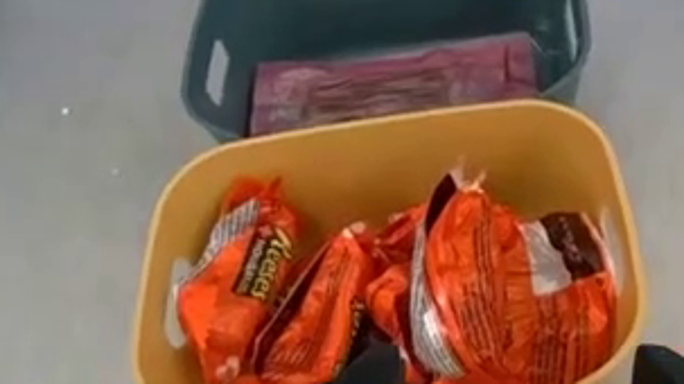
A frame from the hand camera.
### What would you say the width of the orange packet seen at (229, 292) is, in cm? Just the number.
3.0

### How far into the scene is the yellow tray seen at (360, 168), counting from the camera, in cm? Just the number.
26.8

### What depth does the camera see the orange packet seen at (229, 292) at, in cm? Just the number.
24.5

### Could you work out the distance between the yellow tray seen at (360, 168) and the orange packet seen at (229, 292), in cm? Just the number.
6.5

